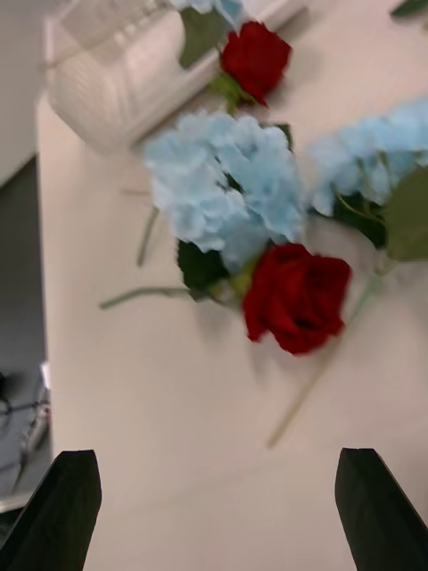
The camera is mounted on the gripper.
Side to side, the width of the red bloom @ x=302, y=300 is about 7.0 centimeters.
